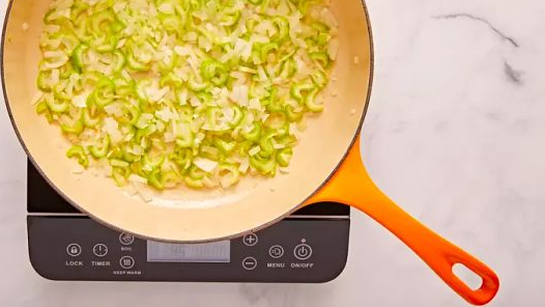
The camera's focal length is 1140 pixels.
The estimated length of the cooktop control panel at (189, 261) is 11.0 inches.
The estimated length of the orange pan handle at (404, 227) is 6.4 inches.
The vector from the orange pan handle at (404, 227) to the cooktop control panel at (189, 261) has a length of 8.3 inches.
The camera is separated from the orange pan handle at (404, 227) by 35.9 inches.
